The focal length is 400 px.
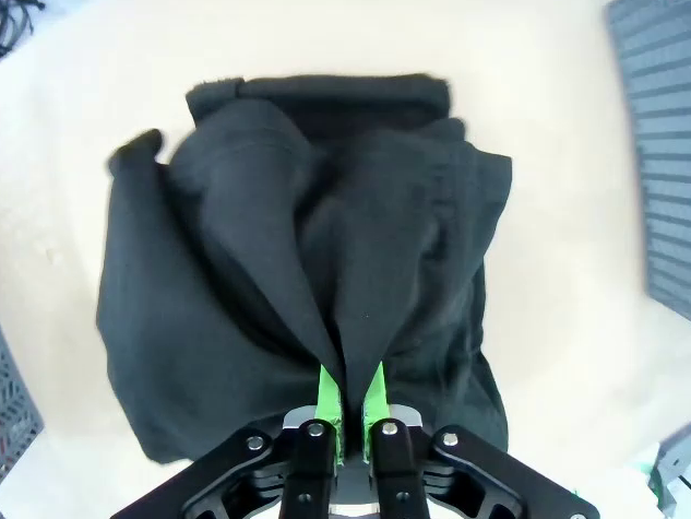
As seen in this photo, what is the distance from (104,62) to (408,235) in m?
0.265

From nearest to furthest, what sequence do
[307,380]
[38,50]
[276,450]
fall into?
[276,450], [307,380], [38,50]

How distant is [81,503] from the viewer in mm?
324

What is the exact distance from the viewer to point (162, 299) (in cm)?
14.4

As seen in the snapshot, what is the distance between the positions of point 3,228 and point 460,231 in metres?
0.364

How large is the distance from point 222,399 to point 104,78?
0.250 meters

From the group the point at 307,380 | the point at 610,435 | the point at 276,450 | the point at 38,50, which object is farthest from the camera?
the point at 610,435

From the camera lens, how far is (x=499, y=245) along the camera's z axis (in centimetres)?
28.0

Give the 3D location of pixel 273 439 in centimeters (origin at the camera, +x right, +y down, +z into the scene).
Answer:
(-1.9, 4.9, 9.8)

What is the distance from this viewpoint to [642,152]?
25.8cm

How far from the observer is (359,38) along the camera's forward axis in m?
0.241

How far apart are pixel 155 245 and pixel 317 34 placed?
0.184m

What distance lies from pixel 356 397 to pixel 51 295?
0.962ft

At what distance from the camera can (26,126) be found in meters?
0.237

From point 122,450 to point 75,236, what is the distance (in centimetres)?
20.8

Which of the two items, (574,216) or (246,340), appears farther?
(574,216)

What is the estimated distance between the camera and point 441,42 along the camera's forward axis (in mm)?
243

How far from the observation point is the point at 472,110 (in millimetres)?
256

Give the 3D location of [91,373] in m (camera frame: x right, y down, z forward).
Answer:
(-0.225, 0.100, 0.288)

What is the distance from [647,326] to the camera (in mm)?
308

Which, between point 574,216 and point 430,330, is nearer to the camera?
point 430,330

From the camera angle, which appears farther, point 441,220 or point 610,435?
point 610,435

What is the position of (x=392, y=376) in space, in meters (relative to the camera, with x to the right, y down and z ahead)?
(0.018, 0.046, 0.150)
